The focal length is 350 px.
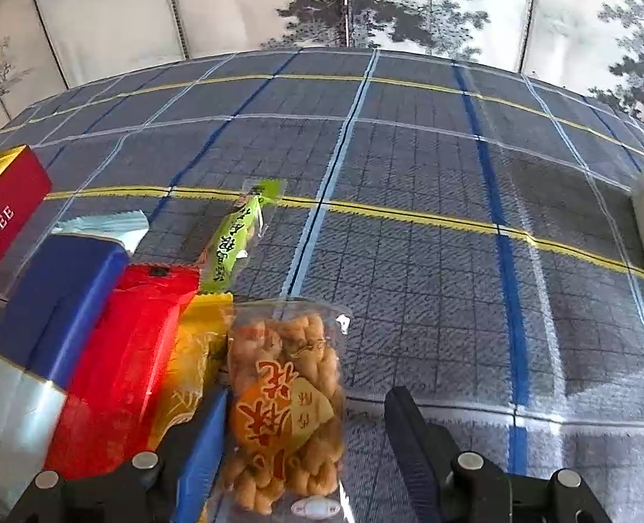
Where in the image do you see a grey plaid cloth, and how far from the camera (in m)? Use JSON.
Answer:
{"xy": [428, 190], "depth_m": 0.206}

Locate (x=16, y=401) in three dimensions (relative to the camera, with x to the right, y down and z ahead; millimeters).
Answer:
(-100, 43, 75)

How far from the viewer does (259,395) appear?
0.100 metres

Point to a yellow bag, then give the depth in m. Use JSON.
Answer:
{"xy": [194, 361], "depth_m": 0.124}

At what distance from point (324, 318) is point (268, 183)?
0.095 m

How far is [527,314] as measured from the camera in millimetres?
146

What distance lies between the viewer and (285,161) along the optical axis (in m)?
0.232

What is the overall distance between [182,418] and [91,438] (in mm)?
34

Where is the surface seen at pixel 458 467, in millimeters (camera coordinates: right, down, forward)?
(32, 47, 67)

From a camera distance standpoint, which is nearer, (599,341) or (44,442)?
(44,442)

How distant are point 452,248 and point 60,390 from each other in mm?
184

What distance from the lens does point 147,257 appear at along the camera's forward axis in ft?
0.591

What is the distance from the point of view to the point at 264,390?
101 mm

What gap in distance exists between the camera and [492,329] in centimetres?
14.2

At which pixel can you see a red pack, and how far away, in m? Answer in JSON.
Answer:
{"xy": [125, 361], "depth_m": 0.106}

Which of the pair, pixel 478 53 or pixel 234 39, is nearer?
pixel 478 53

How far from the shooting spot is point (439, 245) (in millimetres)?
176

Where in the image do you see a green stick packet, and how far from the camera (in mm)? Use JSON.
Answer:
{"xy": [239, 236], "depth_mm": 168}

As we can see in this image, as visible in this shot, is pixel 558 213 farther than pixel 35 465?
Yes

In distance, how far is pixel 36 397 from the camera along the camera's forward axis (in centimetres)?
7.8

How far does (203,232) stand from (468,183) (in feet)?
0.547
